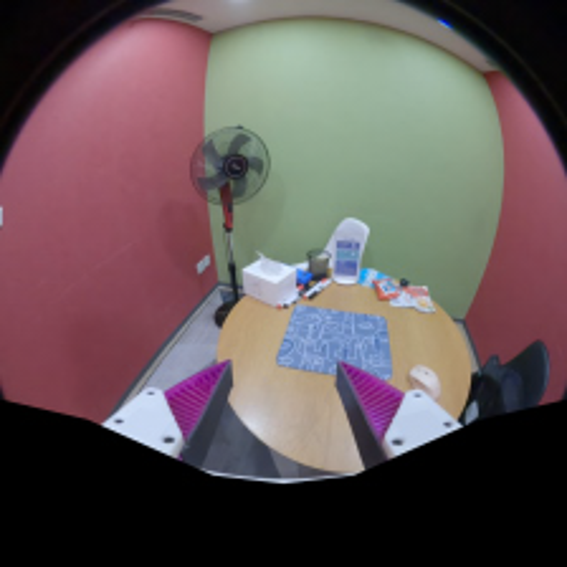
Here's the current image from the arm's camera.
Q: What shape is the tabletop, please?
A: The tabletop is round.
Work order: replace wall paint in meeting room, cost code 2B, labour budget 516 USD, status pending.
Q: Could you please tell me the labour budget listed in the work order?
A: 516 USD
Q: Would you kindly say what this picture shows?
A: It shows a robot gripper's wide-angle view of a table with assorted items on it in a room with colourful walls.
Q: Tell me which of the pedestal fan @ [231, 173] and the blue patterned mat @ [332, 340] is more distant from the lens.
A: The pedestal fan
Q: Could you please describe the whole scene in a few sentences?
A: A wooden table stands in a small room with red side walls and a green wall at the back. On the table are a blue patterned mat, a white tissue box, a pale computer mouse and various small items, while a standing fan is to the left and a dark chair to the right. Two gripper fingers with magenta ridged inner surfaces reach in from the bottom.
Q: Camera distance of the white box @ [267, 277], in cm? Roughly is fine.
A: 70 cm
